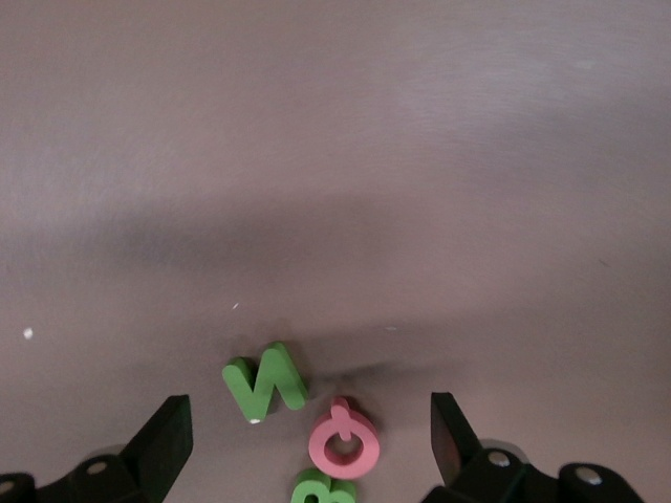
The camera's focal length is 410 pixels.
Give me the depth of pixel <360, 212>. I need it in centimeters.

17

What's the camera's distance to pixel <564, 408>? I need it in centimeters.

19

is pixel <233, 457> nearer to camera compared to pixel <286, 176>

no

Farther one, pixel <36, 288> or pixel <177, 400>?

pixel <36, 288>

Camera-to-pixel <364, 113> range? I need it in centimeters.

16

